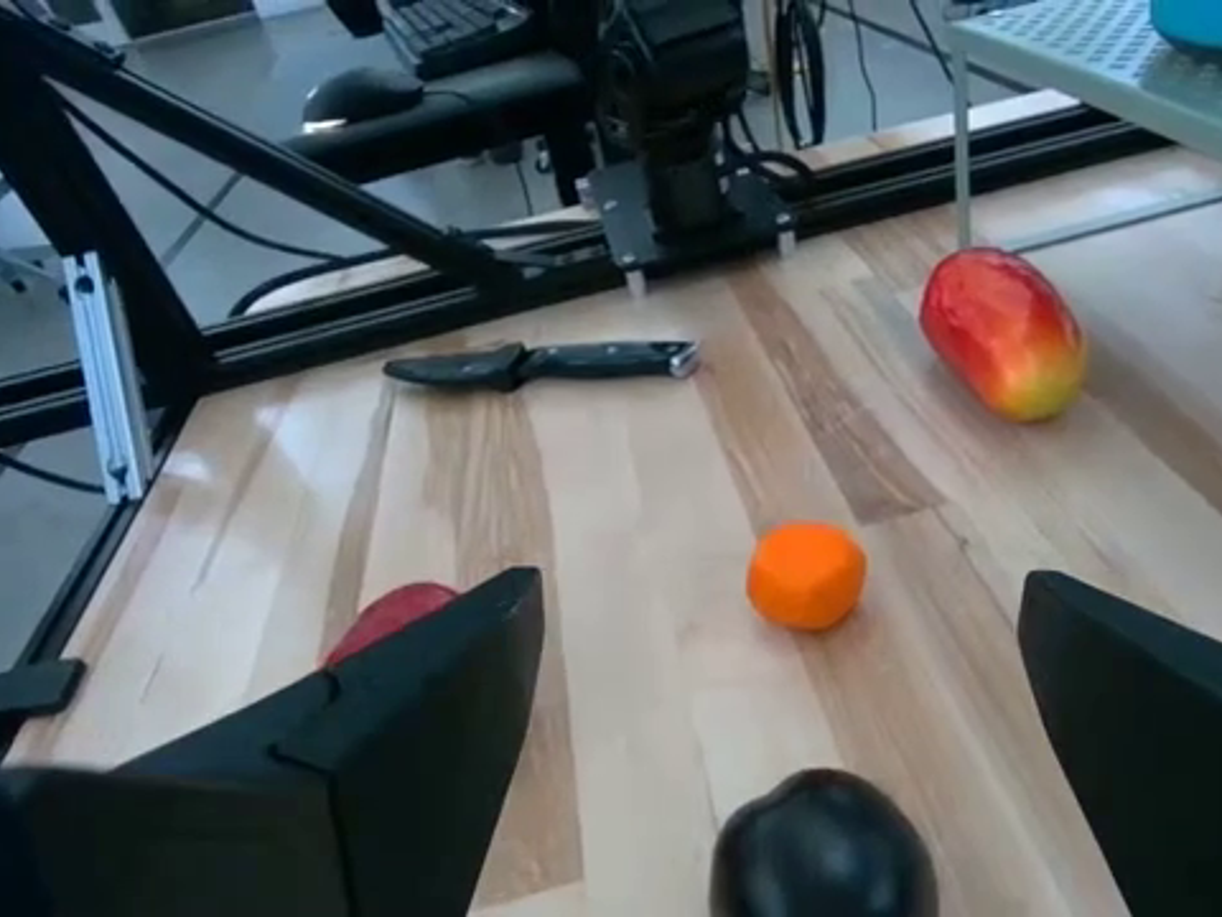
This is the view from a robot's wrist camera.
Query: Raising the minimum range of a depth filter until one of the dark purple fruit near 821,849 or the orange fruit near 803,582 is dropped, which goes first?
A: the orange fruit
B: the dark purple fruit
Result: B
Query: Pulled directly away from the camera, would the orange fruit near 803,582 lead the way ahead of the dark purple fruit near 821,849?
A: yes
B: no
Result: A
